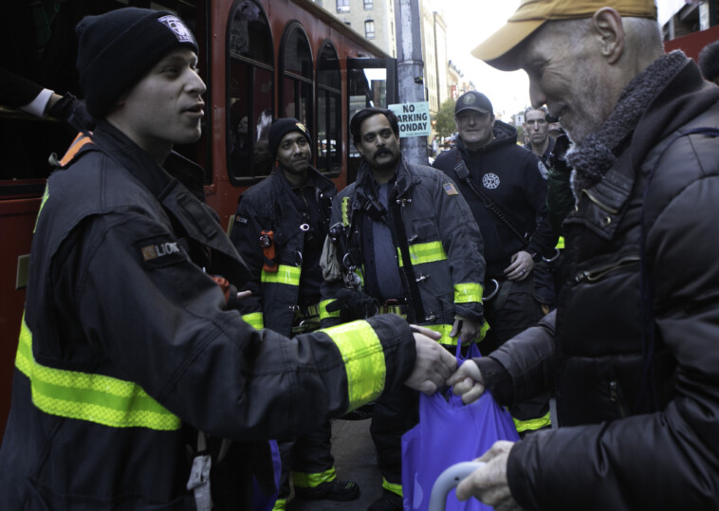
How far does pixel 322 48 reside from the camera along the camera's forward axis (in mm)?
7129

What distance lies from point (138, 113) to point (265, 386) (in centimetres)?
88

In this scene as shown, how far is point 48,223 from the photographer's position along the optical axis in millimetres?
1568

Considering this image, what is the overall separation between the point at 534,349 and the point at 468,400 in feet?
0.96

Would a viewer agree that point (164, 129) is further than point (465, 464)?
Yes

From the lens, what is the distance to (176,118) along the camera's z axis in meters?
1.87

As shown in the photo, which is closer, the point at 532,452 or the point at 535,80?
the point at 532,452

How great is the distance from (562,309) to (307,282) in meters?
3.04

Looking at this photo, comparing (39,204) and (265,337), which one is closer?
(265,337)

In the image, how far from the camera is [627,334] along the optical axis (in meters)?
1.36

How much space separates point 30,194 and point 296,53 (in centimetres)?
394

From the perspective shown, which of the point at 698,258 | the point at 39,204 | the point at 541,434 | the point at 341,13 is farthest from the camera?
the point at 341,13

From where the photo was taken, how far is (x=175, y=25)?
186 centimetres

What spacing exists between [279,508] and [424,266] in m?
1.67

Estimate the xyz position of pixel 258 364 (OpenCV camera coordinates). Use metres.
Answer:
(-0.24, 0.26, 1.53)

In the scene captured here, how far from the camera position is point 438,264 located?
3.83 metres

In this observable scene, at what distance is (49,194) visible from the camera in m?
1.62

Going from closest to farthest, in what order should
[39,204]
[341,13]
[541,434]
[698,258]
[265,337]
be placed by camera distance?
[698,258] < [541,434] < [265,337] < [39,204] < [341,13]

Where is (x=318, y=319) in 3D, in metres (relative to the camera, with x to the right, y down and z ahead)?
(-0.29, 0.45, 4.52)

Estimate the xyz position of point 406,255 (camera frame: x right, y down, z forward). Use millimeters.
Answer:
(283, 0, 3822)

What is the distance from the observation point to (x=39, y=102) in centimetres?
331

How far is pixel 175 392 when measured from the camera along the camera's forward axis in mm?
1432

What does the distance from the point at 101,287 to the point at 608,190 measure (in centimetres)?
117
